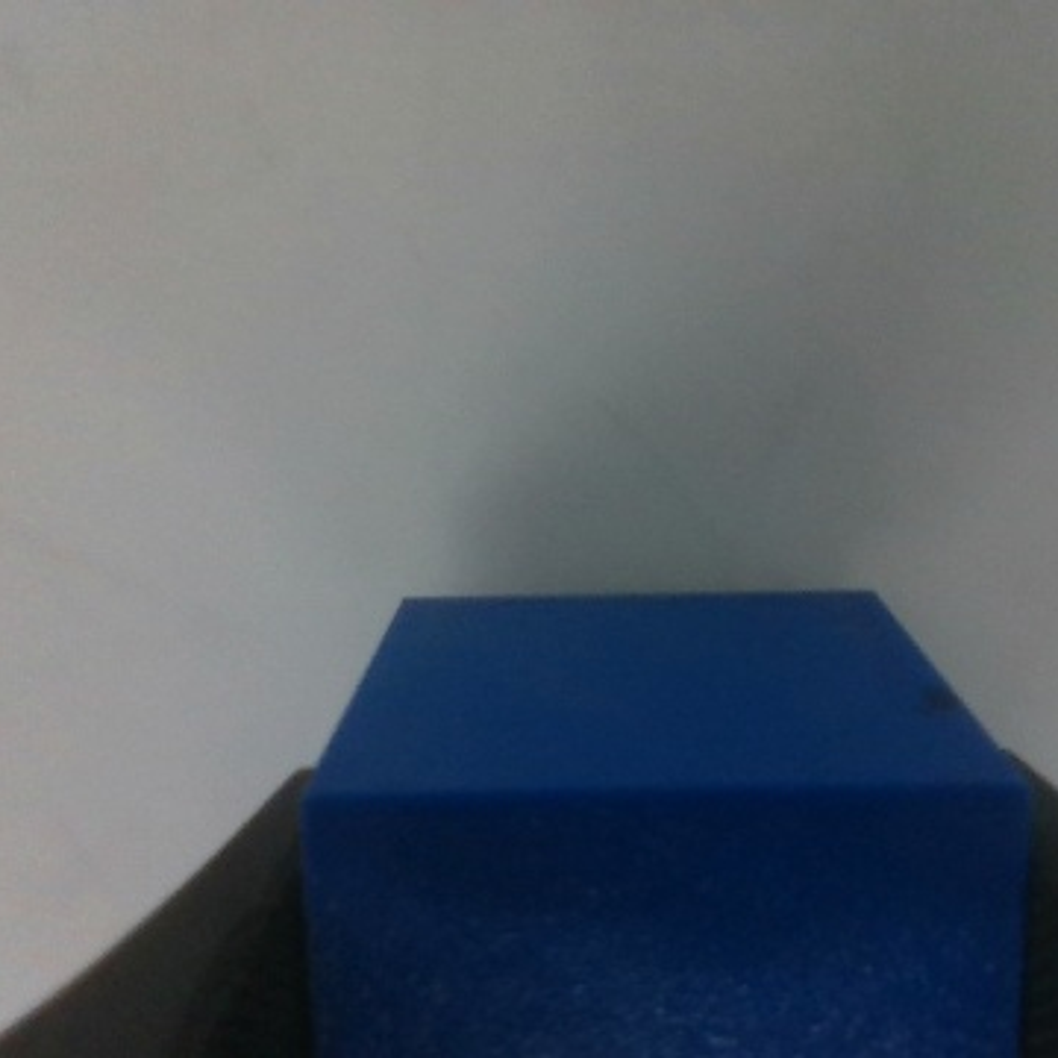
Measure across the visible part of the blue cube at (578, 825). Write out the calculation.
Real size: about 5.3 cm
Endpoints: (304, 825), (1027, 825)
Apparent size = 1027 - 304 = 723 px
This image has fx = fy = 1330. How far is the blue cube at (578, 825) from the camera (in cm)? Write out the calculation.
Distance from the camera = focal length * real size / apparent size = 1330 * 5.3 / 723 = 9.7 cm
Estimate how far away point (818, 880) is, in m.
0.095
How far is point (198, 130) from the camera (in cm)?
13.6
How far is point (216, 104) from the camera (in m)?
0.135
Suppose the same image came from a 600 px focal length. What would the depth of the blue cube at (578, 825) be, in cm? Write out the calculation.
Distance from the camera = focal length * real size / apparent size = 600 * 5.3 / 723 = 4.4 cm
